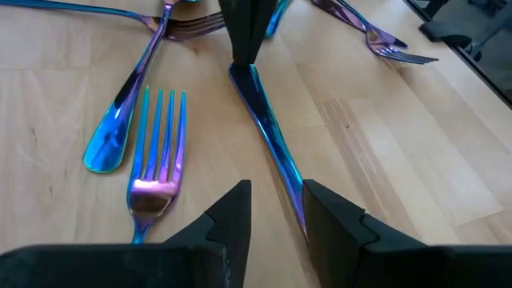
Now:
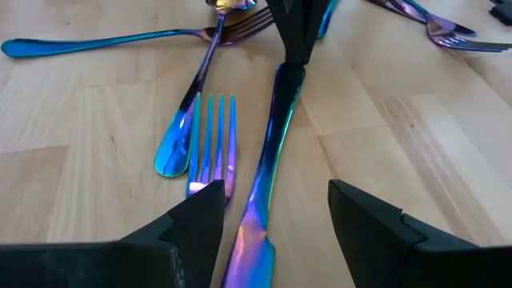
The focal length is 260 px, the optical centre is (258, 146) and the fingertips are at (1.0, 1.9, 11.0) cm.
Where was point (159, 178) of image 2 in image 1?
[87, 174]
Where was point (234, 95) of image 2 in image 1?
[185, 92]
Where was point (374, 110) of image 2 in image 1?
[315, 110]
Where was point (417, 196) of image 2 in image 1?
[347, 192]
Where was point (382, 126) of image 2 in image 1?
[320, 126]
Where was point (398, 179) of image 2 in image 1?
[331, 176]
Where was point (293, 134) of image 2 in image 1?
[236, 131]
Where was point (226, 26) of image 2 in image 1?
[174, 20]
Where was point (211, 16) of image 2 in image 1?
[158, 5]
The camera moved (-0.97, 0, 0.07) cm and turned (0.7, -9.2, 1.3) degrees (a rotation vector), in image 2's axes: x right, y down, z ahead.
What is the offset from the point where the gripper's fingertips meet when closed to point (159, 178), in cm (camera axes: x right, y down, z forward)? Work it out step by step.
In image 1: (87, 174)
Lens distortion: small
With the camera's turn undone = (87, 174) rotated by (-0.7, 9.2, -1.3) degrees = (142, 178)
Parallax in x = 142 - 159 = -17 px
Pixels from centre = 142 - 258 = -116 px
Depth = (focal length · move right - pixels from centre · move ahead) / parallax = (260 · (-0.97) - (-116) · 0.07) / (-17) = (-252.2 - (-8.12)) / (-17) = -244.08 / (-17) = 14.4 cm
Right of the camera = (x - centre x) · depth / focal length = (159 - 258) · 14.4 / 260 = -5.5 cm
Down from the camera = (y - centre y) · depth / focal length = (178 - 146) · 14.4 / 260 = 1.8 cm
From the fingertips = (right, down, depth) - fingertips = (-5.5, 1.8, 14.4) - (1.0, 1.9, 11.0) = (-6.5, -0.1, 3.4) cm
If I closed now, would that point be between the fingertips? no
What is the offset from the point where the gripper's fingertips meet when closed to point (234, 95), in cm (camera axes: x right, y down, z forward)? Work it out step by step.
In image 1: (185, 92)
Lens distortion: small
With the camera's turn undone = (185, 92) rotated by (-0.7, 9.2, -1.3) degrees = (227, 98)
Parallax in x = 227 - 234 = -7 px, too small to triangulate
Depth ≈ 17.1 cm
Right of the camera = (x - centre x) · depth / focal length = (234 - 258) · 17.1 / 260 = -1.6 cm
Down from the camera = (y - centre y) · depth / focal length = (95 - 146) · 17.1 / 260 = -3.4 cm
From the fingertips = (right, down, depth) - fingertips = (-1.6, -3.4, 17.1) - (1.0, 1.9, 11.0) = (-2.6, -5.3, 6.1) cm
If I closed now, would that point be between the fingertips? no
